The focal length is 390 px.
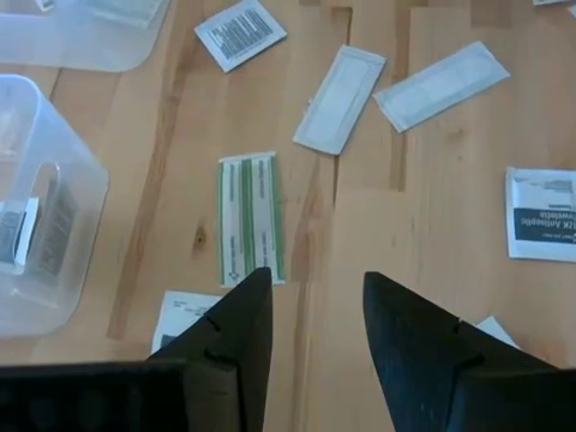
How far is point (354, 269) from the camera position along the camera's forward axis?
9.16 inches

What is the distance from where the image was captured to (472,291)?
0.725 feet

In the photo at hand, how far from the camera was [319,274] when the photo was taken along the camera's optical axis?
0.767ft

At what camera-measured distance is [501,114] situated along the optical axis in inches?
10.12

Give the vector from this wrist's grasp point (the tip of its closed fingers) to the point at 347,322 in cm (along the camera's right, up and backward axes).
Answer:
(2.4, -4.1, -11.3)

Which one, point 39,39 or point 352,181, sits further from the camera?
point 39,39

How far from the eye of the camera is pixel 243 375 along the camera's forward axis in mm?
66

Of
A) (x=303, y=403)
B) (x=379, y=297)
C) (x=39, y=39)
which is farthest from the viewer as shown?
(x=39, y=39)

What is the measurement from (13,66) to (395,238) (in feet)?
1.090

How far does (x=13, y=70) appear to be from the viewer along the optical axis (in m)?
0.317

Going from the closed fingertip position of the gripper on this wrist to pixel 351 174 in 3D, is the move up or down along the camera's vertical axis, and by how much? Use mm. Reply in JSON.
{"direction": "up", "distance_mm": 47}

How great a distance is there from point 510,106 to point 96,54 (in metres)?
0.297

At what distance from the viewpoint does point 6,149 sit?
0.953 feet

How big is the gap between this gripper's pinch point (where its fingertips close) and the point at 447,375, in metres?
0.050

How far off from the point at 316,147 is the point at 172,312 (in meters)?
0.141

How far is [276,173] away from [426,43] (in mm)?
147

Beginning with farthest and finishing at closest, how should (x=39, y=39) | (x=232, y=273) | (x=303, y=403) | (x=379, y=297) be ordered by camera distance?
(x=39, y=39)
(x=232, y=273)
(x=303, y=403)
(x=379, y=297)

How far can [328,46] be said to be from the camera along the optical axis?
291 mm

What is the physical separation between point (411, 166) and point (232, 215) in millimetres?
120

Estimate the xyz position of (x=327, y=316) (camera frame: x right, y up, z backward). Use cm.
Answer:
(2.3, -5.8, -22.5)

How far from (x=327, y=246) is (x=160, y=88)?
0.579ft

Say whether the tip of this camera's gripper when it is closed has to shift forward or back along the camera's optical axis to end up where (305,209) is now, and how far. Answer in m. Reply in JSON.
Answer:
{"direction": "forward", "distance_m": 0.140}

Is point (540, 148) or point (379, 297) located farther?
point (540, 148)

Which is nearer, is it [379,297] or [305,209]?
[379,297]

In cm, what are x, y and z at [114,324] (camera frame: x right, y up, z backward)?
(-10.7, -6.7, -23.7)

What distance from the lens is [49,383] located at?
0.035m

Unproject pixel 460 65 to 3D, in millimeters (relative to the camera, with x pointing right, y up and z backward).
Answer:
(122, 106, -273)
